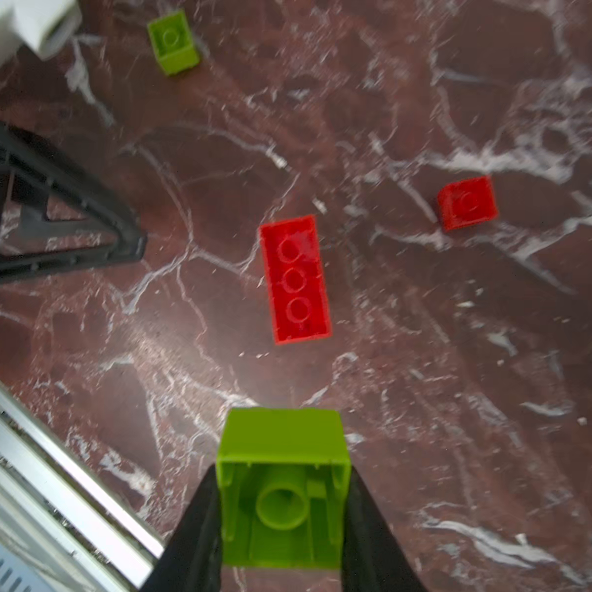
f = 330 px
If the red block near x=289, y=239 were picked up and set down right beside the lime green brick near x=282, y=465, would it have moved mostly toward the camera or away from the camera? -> Toward the camera.
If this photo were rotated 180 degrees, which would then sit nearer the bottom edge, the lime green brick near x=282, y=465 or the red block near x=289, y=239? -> The red block.
